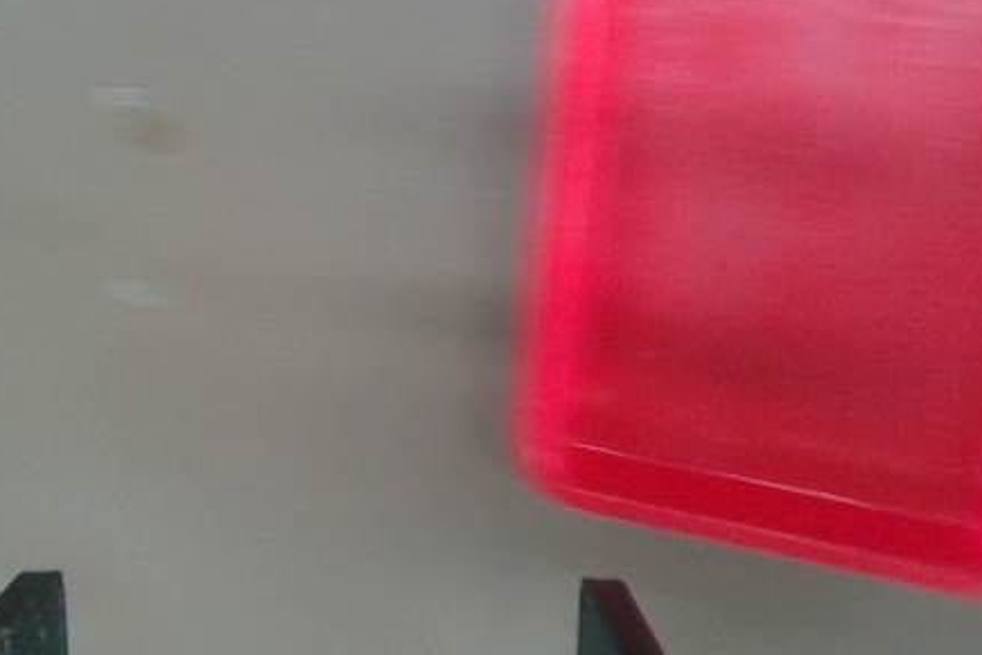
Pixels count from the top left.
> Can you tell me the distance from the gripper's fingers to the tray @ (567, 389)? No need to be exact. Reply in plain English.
0.35 meters away.
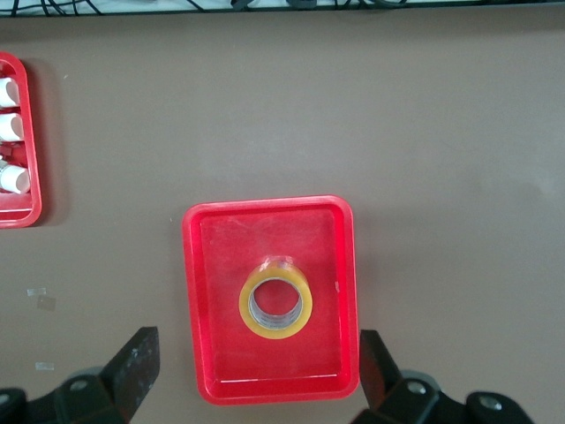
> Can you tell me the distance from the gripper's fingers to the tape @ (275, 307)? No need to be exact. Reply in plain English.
0.42 meters away.
